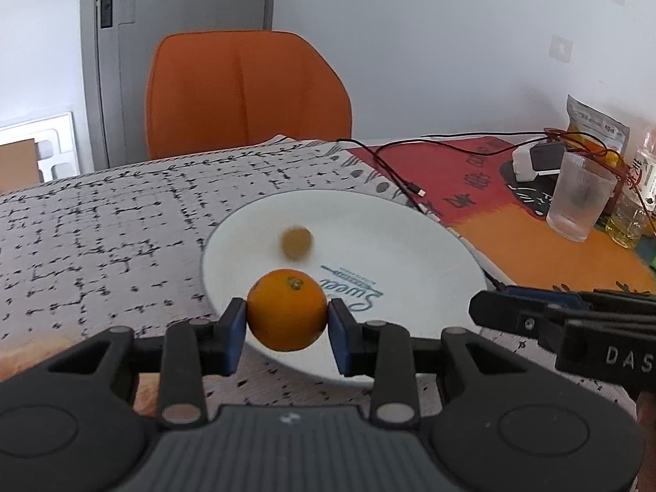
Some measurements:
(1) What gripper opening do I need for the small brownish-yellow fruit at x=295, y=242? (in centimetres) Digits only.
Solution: 2.8
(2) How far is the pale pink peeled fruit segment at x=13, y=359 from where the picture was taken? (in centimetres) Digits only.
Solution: 16.5
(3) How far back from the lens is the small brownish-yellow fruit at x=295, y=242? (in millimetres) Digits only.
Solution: 292
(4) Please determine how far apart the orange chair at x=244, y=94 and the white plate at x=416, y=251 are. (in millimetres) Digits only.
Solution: 577
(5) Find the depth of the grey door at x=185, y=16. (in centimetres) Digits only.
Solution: 135.1
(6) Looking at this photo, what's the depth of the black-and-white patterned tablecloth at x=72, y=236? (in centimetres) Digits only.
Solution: 29.8
